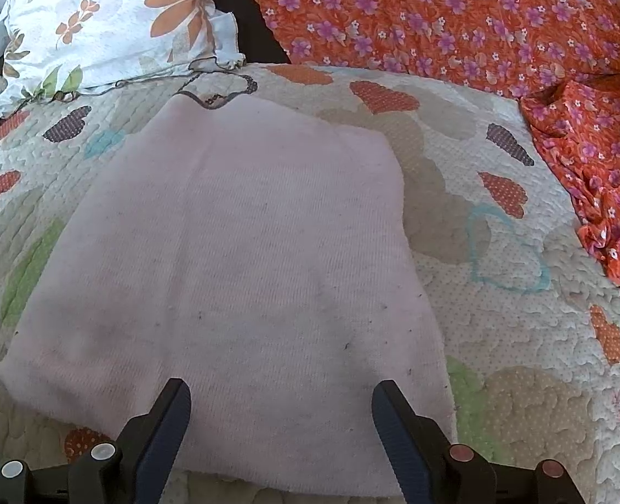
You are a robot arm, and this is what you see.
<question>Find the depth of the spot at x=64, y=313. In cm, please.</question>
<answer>11.7</answer>
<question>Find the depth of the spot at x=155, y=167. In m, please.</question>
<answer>0.188</answer>
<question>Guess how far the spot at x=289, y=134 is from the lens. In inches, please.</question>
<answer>9.7</answer>
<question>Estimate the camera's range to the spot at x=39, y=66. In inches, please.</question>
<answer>13.4</answer>
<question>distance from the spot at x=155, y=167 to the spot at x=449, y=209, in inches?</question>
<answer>8.9</answer>
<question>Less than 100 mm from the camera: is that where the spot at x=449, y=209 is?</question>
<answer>No</answer>
